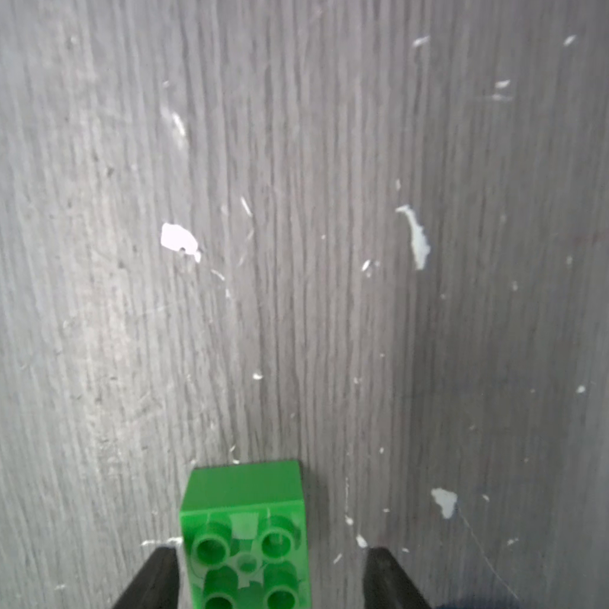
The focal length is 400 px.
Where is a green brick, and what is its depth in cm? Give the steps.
Location: (247, 547)
Opposite edges: (183, 548), (307, 536)
Size in the image = sqrt((307 - 183)^2 + (548 - 536)^2) = 125 px
True size: about 3.0 cm
Distance = focal length * true size / size in the image = 400 * 3.0 / 125 = 9.6 cm
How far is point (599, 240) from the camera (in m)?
0.10
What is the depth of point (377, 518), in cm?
12.2
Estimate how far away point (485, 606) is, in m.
0.13
